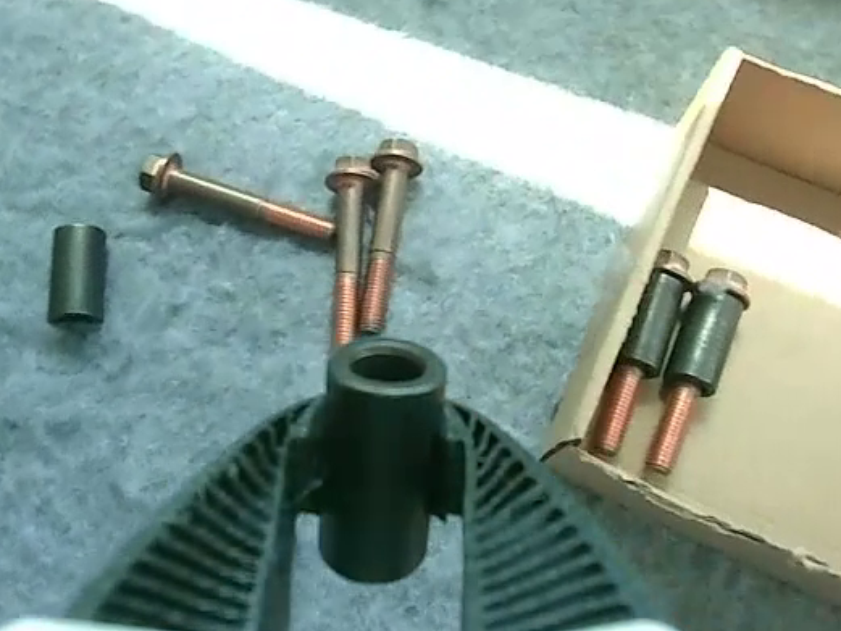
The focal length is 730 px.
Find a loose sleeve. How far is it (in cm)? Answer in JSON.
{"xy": [79, 275], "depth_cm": 25.0}
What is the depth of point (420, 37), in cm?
31.2
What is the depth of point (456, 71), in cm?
30.6
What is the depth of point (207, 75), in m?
0.30
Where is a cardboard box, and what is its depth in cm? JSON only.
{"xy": [740, 543], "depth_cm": 20.0}
